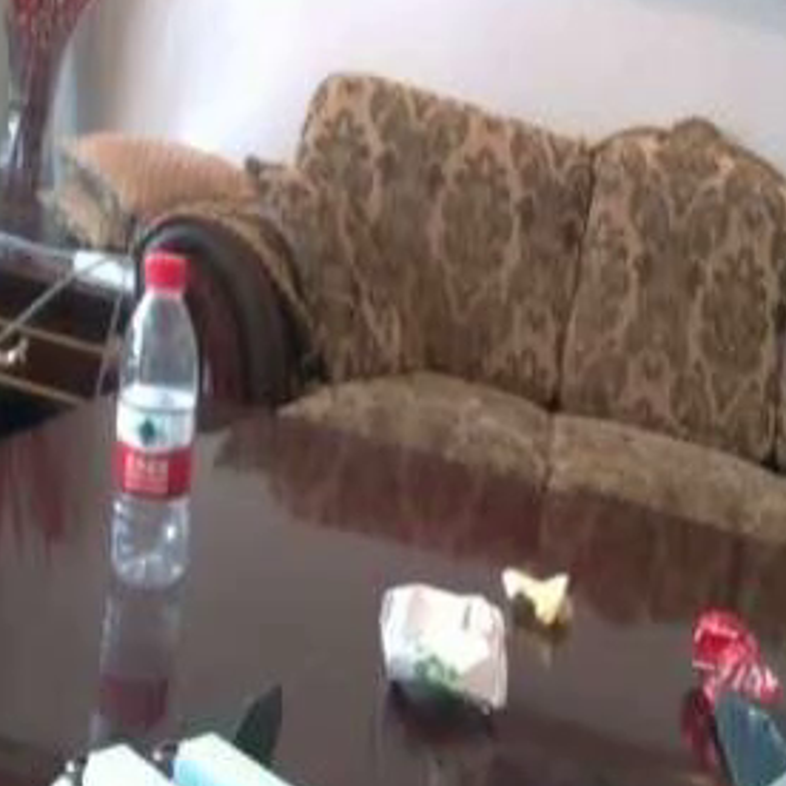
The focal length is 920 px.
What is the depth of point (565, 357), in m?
2.292
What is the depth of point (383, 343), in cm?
204.9
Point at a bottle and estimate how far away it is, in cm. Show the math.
Position in the image: (152, 425)
Opposite edges: (115, 416), (194, 421)
Size in the image = √((194 − 115)² + (421 − 416)²) = 79 px
Physical size ≈ 6.3 cm
Distance = focal length × physical size ÷ size in the image = 920 × 6.3 ÷ 79 = 73.4 cm
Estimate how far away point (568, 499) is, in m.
1.318
